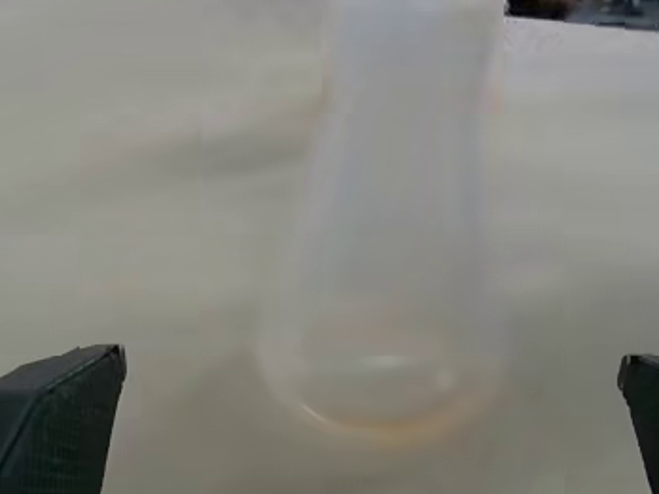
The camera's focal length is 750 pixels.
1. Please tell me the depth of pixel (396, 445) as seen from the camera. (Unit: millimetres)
About 228 mm.
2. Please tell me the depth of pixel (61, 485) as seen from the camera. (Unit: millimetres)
About 76 mm.
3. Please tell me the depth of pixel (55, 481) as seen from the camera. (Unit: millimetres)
About 75 mm.
